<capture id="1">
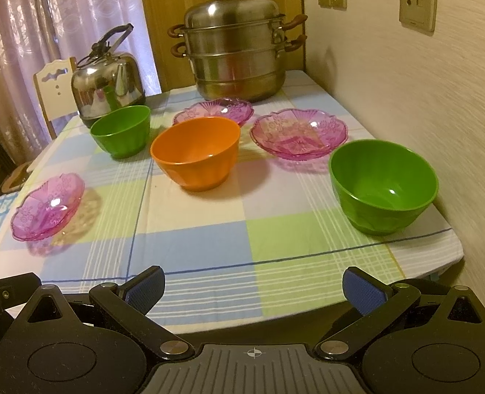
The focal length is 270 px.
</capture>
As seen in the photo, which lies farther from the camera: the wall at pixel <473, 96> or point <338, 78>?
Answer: The farther one is point <338, 78>.
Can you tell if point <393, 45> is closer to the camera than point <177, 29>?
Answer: yep
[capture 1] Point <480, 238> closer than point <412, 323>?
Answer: nope
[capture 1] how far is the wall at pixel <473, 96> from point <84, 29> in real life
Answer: They're about 196.8 cm apart.
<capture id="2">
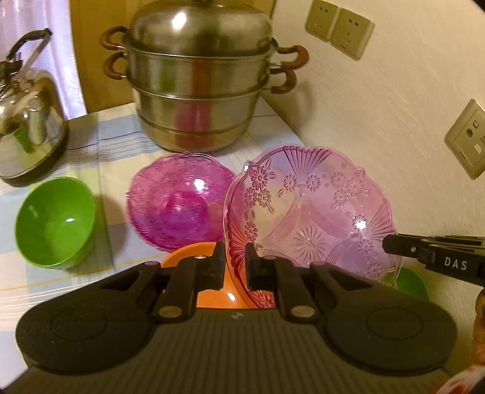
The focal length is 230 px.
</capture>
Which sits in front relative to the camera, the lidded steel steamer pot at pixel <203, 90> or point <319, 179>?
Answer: Point <319, 179>, by the look of it.
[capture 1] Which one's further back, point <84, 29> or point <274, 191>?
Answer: Point <84, 29> is farther.
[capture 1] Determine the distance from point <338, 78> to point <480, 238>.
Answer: Somewhere around 54.3 cm.
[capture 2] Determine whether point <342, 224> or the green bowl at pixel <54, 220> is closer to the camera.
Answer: Point <342, 224>.
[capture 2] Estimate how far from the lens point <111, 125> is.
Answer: I'd estimate 47.0 cm.
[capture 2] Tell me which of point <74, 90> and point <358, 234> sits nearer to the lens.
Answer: That would be point <358, 234>.
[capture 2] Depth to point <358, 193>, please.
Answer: 21.7 cm.
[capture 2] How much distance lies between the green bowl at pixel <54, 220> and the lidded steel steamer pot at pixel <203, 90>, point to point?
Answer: Approximately 33.3 cm.
